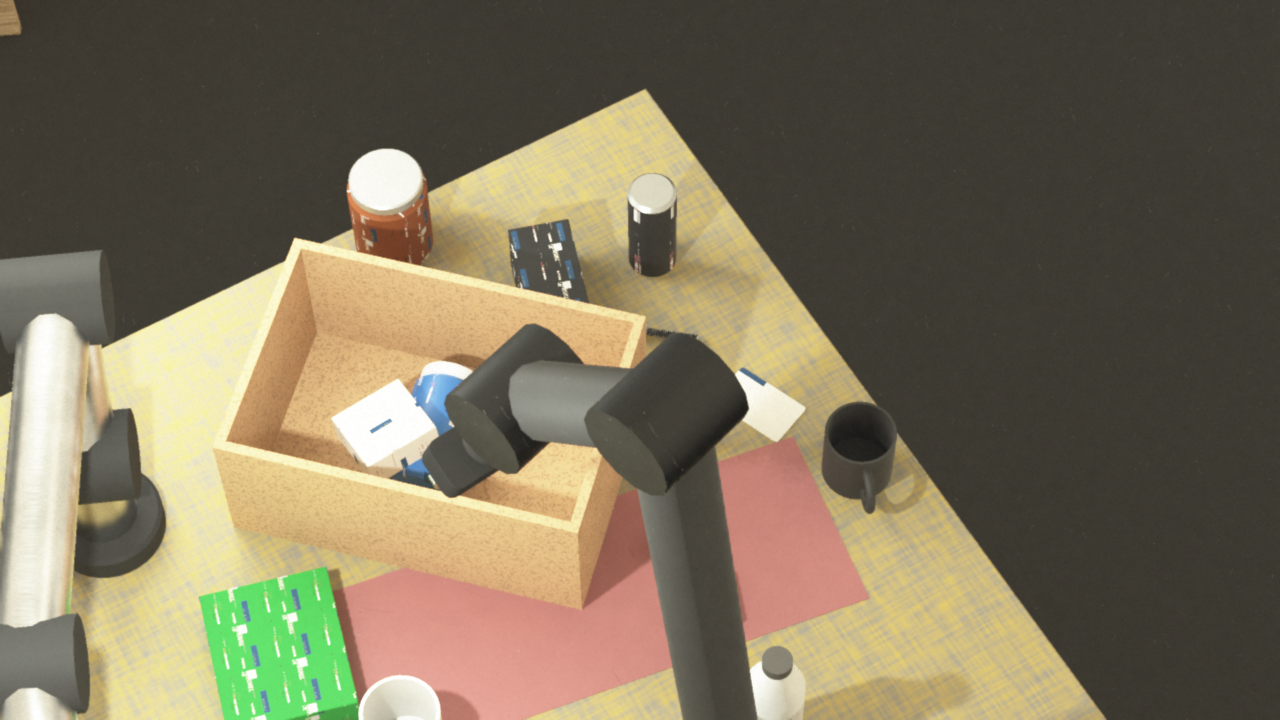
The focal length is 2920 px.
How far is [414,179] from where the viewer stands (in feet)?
10.32

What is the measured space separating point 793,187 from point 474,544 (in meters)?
1.48

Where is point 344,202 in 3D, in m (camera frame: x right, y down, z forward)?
(-0.435, -0.232, 4.303)

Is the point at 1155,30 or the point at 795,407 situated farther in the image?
the point at 1155,30

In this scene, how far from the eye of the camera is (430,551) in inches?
118.02

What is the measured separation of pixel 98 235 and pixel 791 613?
1638 mm

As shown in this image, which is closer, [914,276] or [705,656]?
[705,656]

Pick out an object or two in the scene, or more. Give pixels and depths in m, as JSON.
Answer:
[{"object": "box", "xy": [280, 650], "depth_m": 2.952}, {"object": "jar", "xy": [390, 207], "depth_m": 3.129}]

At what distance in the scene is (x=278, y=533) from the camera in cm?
305.8

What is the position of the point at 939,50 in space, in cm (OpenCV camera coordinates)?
(45.5, -47.0, 444.0)

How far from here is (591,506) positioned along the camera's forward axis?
2926mm

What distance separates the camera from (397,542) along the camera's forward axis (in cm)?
300.0

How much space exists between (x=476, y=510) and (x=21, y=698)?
1.606 ft

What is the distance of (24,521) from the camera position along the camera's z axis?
2727 millimetres

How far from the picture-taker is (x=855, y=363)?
4153mm

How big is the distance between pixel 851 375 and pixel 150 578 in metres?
0.78

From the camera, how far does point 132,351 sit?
3.19 m

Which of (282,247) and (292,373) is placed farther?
(282,247)
